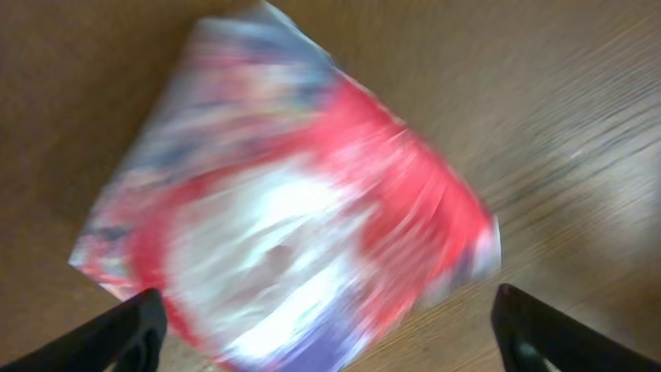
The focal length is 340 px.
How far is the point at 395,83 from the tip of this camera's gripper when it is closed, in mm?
120

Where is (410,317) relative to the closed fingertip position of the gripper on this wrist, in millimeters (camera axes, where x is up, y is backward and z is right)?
(-46, -109, 49)

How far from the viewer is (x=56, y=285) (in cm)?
18.5

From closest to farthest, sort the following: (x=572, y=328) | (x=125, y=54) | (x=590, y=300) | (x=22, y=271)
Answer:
(x=572, y=328) → (x=125, y=54) → (x=22, y=271) → (x=590, y=300)

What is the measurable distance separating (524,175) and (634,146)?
0.214ft

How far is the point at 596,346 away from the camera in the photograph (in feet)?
0.21

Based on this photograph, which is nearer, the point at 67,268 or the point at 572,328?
the point at 572,328

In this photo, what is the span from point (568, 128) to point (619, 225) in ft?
0.23

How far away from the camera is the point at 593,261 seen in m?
0.20

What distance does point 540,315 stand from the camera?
0.252ft

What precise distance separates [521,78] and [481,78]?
0.070 feet

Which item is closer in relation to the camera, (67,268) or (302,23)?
(302,23)

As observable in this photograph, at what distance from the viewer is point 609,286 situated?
0.21 metres

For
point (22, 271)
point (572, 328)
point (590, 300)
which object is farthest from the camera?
point (590, 300)

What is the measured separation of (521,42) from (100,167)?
0.23m

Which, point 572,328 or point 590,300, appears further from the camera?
point 590,300

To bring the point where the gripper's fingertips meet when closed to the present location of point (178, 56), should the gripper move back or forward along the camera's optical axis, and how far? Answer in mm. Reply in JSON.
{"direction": "forward", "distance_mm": 66}

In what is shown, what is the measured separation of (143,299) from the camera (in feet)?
0.28

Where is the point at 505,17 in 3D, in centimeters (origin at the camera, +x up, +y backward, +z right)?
(8.5, -16.7, 8.7)

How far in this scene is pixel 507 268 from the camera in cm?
20.1

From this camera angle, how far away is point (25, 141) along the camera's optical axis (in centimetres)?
16.6

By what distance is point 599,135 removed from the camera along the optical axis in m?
0.18

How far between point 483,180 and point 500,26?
3.13 inches

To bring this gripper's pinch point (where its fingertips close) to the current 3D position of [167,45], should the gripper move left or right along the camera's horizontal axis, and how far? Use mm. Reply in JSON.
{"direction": "left", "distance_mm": 78}

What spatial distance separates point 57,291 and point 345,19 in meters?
0.21

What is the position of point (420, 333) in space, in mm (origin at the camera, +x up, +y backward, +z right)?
(-91, -207, 55)

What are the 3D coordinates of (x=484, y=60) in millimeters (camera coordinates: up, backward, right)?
(65, -171, 79)
